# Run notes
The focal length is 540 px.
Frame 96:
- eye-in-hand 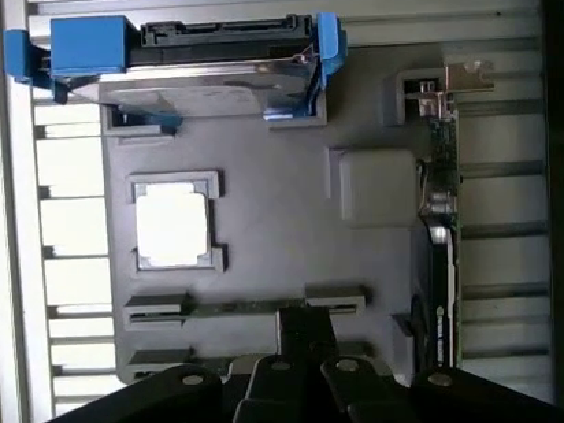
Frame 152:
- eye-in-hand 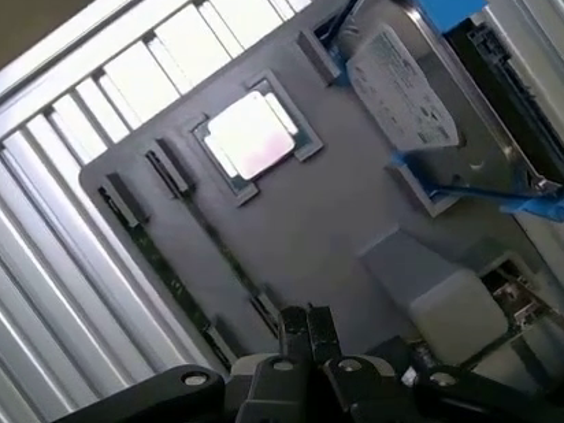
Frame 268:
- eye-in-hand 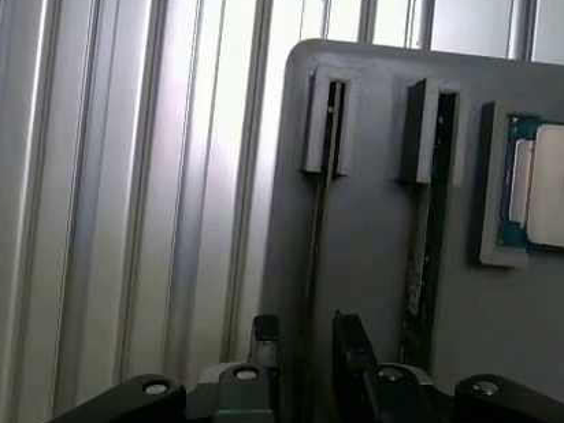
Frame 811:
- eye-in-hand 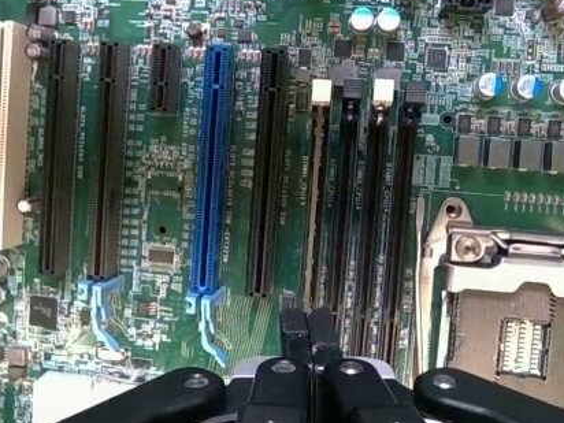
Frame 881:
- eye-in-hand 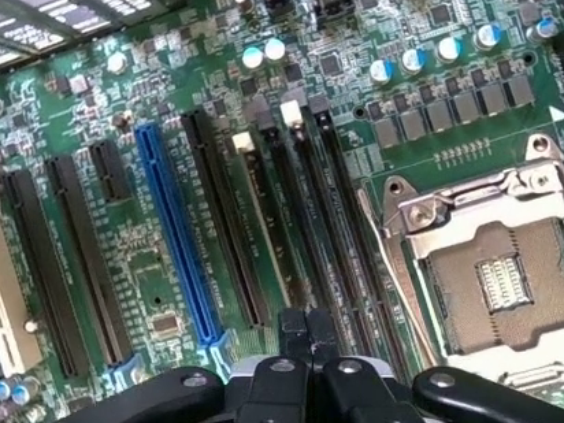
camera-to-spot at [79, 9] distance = 18.6 centimeters
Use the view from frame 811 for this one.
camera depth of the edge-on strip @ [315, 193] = 19.6 centimeters
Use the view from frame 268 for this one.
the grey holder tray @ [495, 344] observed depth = 20.3 centimeters
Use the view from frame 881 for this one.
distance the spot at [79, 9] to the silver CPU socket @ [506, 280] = 18.9 centimeters
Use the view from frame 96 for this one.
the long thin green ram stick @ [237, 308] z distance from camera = 33.7 centimeters
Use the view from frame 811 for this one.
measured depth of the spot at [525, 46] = 18.8 centimeters
